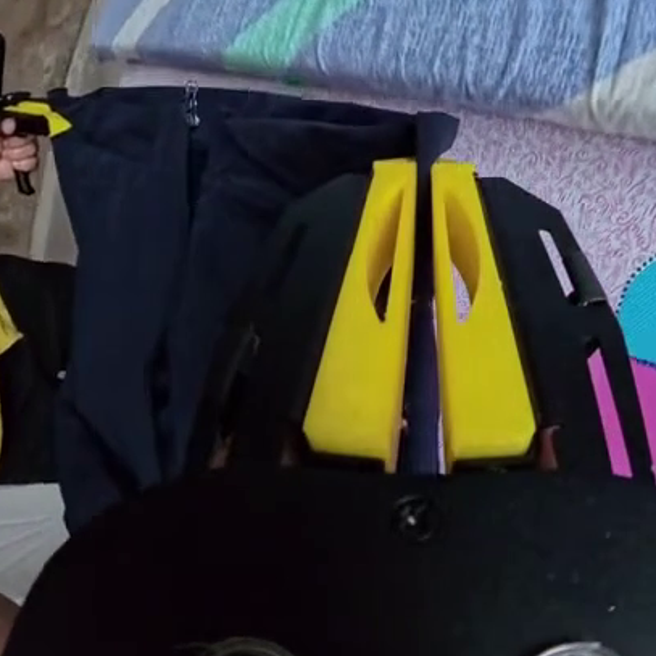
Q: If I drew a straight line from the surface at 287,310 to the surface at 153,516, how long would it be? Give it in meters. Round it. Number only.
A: 0.04
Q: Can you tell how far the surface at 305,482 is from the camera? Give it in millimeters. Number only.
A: 60
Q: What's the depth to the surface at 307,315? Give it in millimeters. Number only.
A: 83
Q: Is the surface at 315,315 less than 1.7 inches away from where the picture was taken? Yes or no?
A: no
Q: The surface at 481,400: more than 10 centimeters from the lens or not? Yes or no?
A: no
